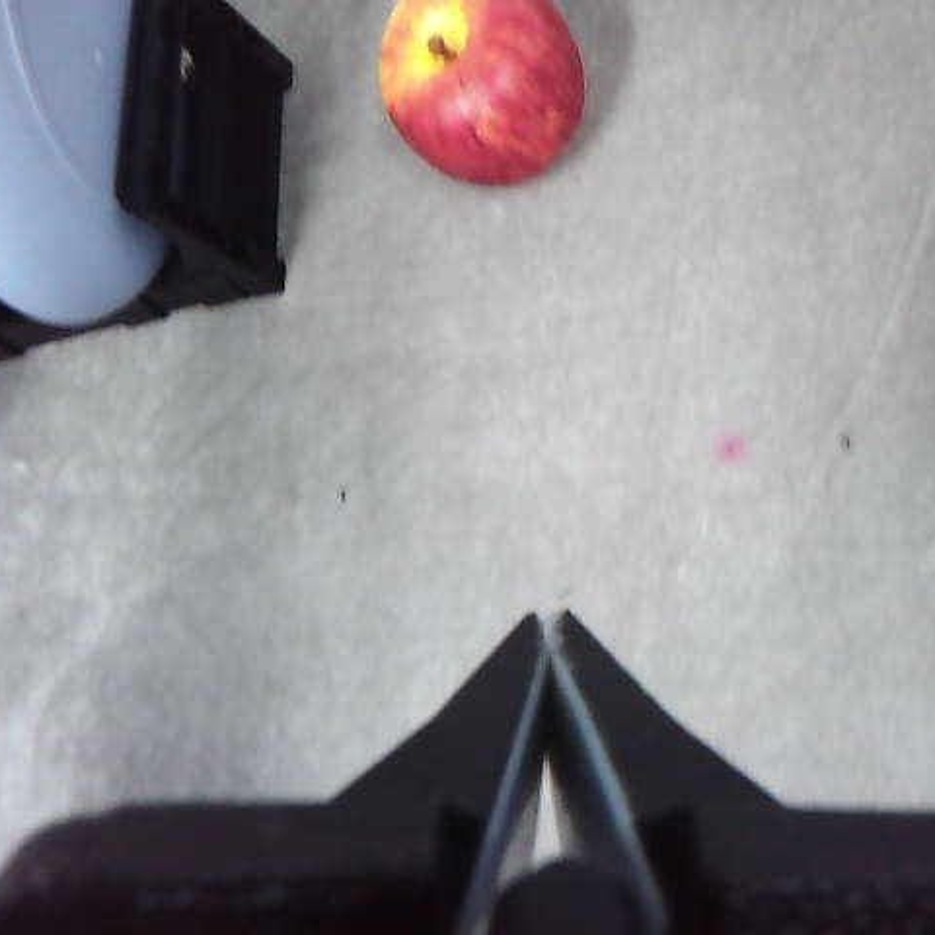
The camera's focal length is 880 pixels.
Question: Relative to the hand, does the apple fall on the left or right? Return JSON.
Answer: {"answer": "left"}

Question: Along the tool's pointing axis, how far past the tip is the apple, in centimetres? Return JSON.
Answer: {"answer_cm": 21.4}

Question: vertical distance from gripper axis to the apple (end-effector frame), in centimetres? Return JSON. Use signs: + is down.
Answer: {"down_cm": -8.7}

